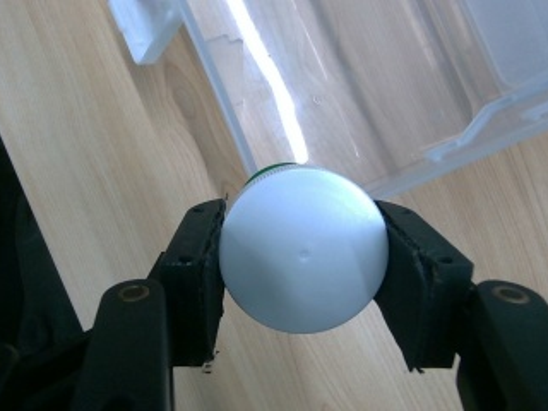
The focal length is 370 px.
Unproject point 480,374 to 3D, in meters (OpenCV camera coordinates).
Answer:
(0.036, 0.030, 0.066)

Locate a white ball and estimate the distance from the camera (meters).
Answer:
(302,261), 0.086 meters

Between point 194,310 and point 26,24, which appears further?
point 26,24

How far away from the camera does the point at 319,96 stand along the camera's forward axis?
27.6 cm

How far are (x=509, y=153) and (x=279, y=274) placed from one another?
0.894 feet

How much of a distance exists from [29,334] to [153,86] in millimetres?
260

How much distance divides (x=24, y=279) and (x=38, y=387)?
338mm

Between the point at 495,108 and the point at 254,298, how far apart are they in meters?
0.281

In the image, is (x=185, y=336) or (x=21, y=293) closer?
(x=185, y=336)

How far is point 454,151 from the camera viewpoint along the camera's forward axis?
0.282 m

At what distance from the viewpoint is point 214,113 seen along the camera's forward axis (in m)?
0.271

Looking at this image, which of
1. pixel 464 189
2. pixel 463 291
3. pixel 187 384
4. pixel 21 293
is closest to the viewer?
pixel 463 291

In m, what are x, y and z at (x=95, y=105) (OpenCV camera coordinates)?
(-0.130, -0.073, 0.266)

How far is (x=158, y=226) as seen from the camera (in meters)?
0.264

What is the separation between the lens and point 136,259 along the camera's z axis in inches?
10.32

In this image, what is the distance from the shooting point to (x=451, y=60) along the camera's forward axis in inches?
11.23

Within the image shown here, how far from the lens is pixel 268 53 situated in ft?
0.903

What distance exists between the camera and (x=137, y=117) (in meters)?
0.267
